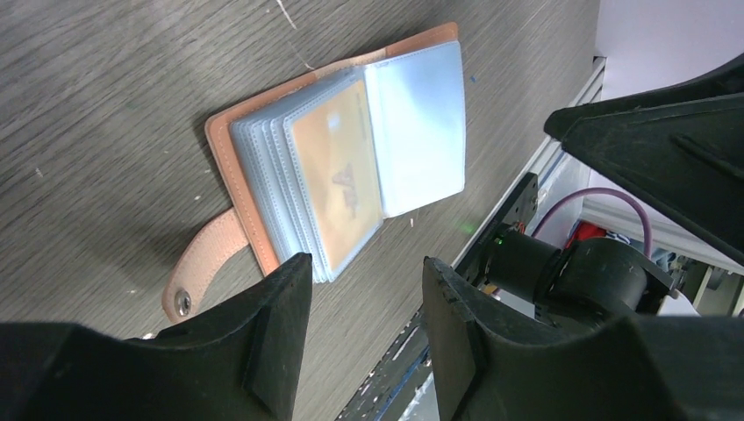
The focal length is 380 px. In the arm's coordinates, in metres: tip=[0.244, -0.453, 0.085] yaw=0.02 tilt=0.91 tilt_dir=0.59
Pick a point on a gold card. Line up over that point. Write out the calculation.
Gold card: pixel (332, 132)
Where the gripper would land: (299, 225)
Gap right in the picture ≈ 0.022 m
Gap up in the picture ≈ 0.041 m
Picture right, in the arm's axes = (cos(yaw), sin(yaw)) = (cos(0.02), sin(0.02)) = (1.000, 0.020)
Picture up, in the arm's axes = (-sin(yaw), cos(yaw)) = (-0.020, 1.000)
Move = gap right × picture right + gap up × picture up = 0.022 × (1.000, 0.020) + 0.041 × (-0.020, 1.000) = (0.021, 0.041) m
New position = tip + move = (0.244, -0.453) + (0.021, 0.041) = (0.265, -0.412) m
Distance to move = √(0.021² + 0.041²) = 0.046 m
Lined up before the move (within 0.02 m)? 0.046 ≥ 0.02, so no
